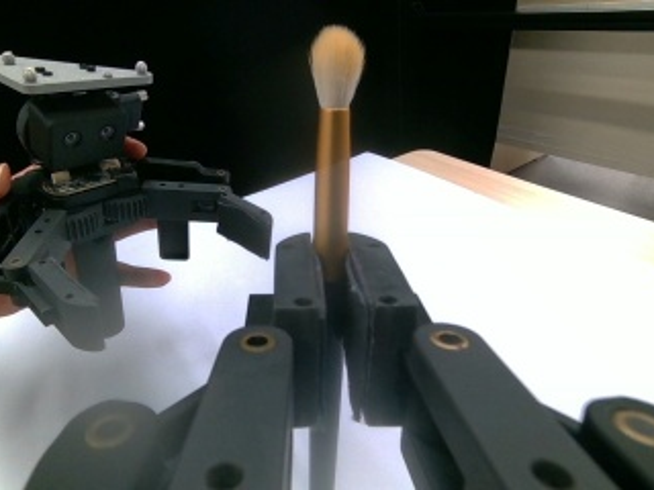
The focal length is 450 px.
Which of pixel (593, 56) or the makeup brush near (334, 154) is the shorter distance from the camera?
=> The makeup brush near (334, 154)
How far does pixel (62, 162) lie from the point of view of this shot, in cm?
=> 21.3 cm
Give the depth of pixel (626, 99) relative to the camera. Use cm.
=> 136.8 cm
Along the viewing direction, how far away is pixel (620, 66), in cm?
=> 135.0 cm
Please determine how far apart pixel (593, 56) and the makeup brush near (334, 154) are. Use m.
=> 1.620 m
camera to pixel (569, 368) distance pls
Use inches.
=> 11.4 in
